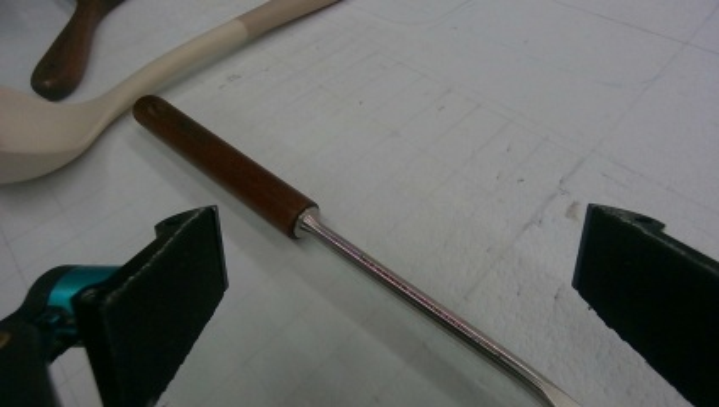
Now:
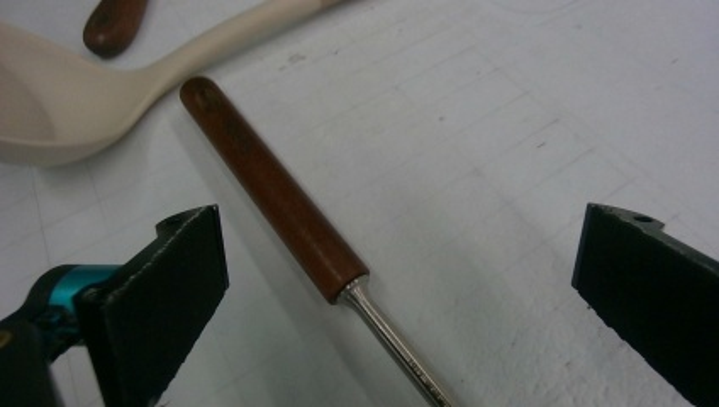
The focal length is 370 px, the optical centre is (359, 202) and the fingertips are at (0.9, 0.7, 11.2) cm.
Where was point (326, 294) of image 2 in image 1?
[285, 229]
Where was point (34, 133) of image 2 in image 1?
out of view
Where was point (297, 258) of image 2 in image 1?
[255, 208]
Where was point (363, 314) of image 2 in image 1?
[317, 235]
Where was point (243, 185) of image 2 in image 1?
[201, 169]
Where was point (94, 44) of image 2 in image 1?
[42, 89]
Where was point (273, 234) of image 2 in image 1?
[233, 201]
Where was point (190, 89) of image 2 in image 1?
[142, 104]
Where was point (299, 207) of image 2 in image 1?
[251, 170]
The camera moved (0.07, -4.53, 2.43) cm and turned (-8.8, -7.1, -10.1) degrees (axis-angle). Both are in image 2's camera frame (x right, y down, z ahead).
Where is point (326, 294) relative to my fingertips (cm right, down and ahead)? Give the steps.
Same point in image 1: (285, 229)
Lens distortion: small
Without the rotation = (285, 229) rotated by (8.8, 7.1, 10.1) degrees = (333, 163)
Parallax in y = 163 - 294 = -131 px
Pixels from centre = 163 - 202 = -39 px
Depth = (focal length * move down - pixels from centre * move ahead) / parallax = (370 * (-4.53) - (-39) * 2.43) / (-131) = (-1676.1 - (-94.77)) / (-131) = -1581.33 / (-131) = 12.1 cm
Right of the camera = (x - centre x) * depth / focal length = (326 - 359) * 12.1 / 370 = -1.1 cm
Down from the camera = (y - centre y) * depth / focal length = (294 - 202) * 12.1 / 370 = 3.0 cm
Offset = (right, down, depth) - fingertips = (-1.1, 3.0, 12.1) - (0.9, 0.7, 11.2) = (-2.0, 2.3, 0.9) cm
Would the fingertips close on that exact spot? no
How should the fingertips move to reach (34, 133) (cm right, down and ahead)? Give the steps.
Same point in image 1: out of view, so can't triangulate
Depth ≈ 16.0 cm
Right of the camera = (x - centre x) * depth / focal length = (34 - 359) * 16.0 / 370 = -14.1 cm
Down from the camera = (y - centre y) * depth / focal length = (133 - 202) * 16.0 / 370 = -3.0 cm
Offset = (right, down, depth) - fingertips = (-14.1, -3.0, 16.0) - (0.9, 0.7, 11.2) = (-15.0, -3.7, 4.8) cm
Would the fingertips close on that exact spot? no
